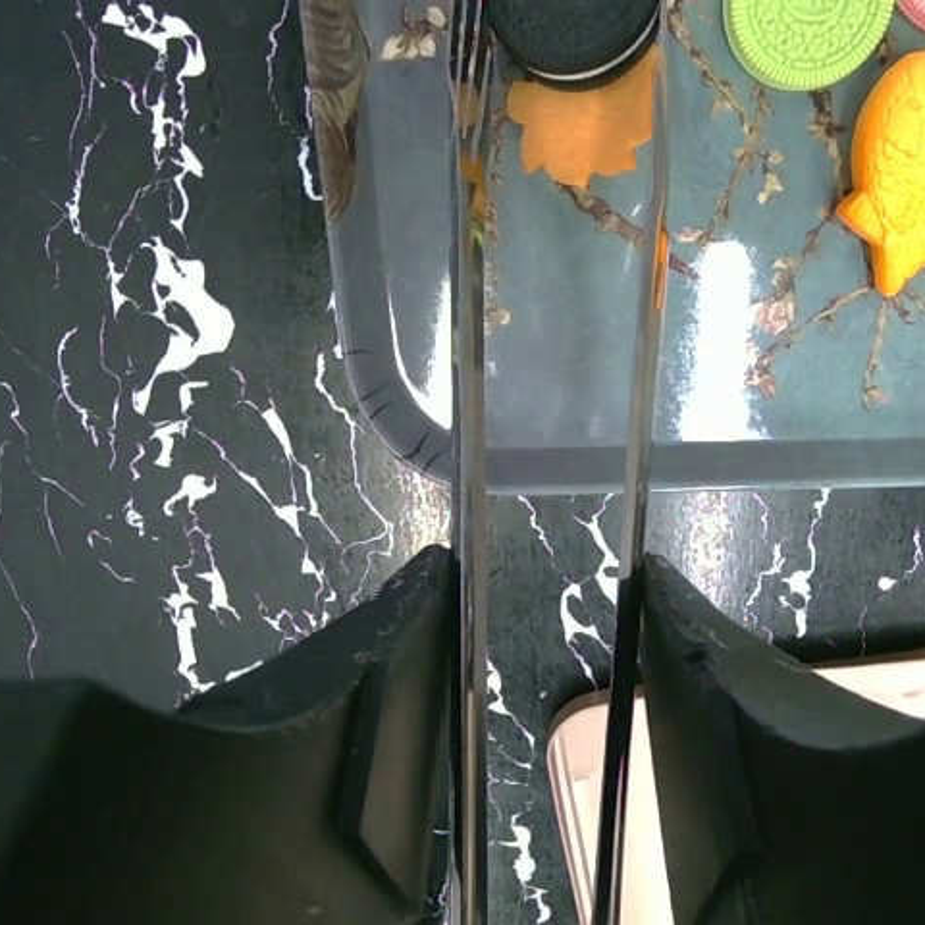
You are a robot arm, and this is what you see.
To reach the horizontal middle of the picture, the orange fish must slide left.
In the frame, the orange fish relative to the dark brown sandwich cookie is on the right.
